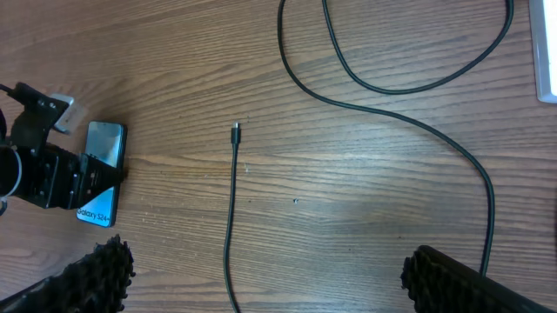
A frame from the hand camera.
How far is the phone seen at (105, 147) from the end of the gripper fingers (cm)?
approx. 42.0 cm
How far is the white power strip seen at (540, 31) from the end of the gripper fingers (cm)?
approx. 32.0 cm
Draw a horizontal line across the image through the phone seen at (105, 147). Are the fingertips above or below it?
below
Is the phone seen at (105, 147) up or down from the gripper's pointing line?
down
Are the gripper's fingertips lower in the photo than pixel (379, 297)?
no
